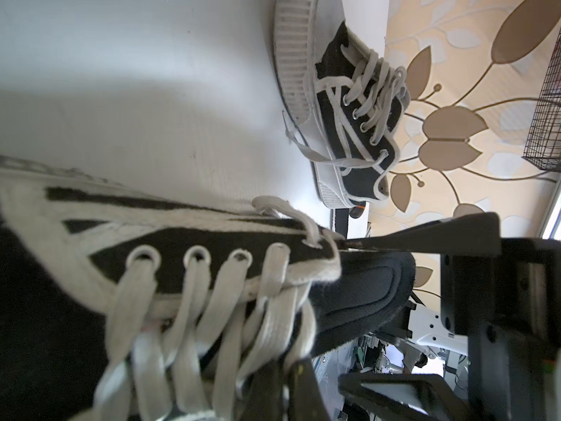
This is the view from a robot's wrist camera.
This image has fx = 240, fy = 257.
The point at 222,80 sits deeper in the scene than the point at 27,336, by 75 mm.
